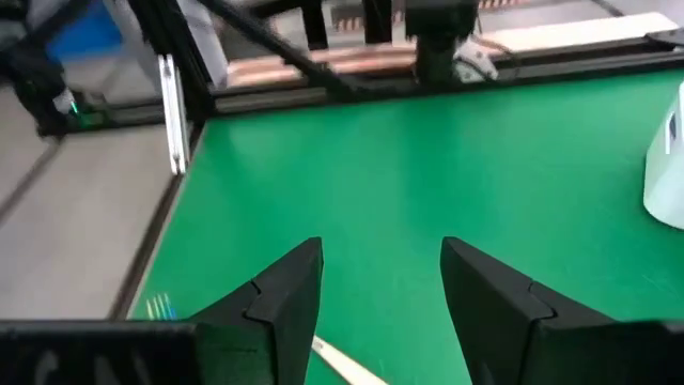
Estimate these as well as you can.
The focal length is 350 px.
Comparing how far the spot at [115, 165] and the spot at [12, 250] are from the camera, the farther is the spot at [115, 165].
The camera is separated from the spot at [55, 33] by 20 inches.
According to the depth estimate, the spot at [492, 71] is 20 inches from the camera.
